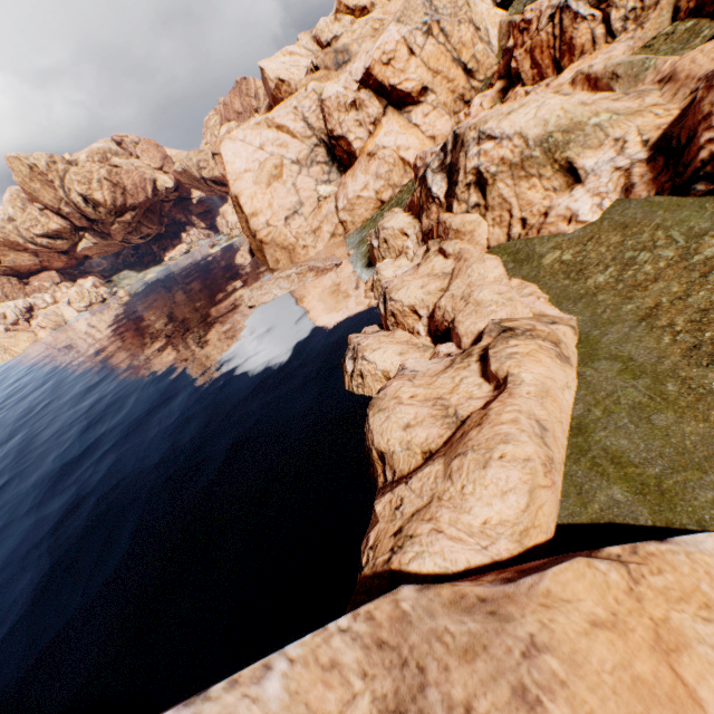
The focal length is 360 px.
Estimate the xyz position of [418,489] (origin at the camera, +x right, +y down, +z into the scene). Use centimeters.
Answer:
(167, 356, 962)

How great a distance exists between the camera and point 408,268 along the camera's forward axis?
28688 mm

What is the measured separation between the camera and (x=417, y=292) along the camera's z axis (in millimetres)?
22562

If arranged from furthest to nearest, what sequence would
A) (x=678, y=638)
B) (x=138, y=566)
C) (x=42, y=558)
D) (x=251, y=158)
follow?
(x=251, y=158)
(x=42, y=558)
(x=138, y=566)
(x=678, y=638)

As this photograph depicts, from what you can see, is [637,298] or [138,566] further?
[138,566]

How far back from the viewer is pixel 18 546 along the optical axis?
2427 cm

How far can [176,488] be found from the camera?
2200cm

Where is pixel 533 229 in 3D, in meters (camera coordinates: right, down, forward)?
(10.99, -7.94, 22.19)

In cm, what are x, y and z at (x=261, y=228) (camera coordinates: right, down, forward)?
(-1503, -2030, 5625)

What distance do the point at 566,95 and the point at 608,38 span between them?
40.2 feet

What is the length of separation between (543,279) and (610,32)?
3394cm

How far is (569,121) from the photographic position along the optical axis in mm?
20844

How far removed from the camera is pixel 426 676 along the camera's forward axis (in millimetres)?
5445

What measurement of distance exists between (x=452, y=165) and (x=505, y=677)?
94.8ft

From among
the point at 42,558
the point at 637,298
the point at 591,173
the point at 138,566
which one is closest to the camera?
the point at 637,298

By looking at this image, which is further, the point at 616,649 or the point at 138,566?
the point at 138,566

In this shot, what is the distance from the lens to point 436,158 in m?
28.3

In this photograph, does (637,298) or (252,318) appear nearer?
(637,298)

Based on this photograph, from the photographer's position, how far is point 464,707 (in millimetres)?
5074

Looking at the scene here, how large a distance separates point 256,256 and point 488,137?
51986 millimetres

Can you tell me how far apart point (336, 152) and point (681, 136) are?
50.9 metres

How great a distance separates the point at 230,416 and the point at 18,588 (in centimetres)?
1483

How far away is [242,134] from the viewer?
58.2 metres
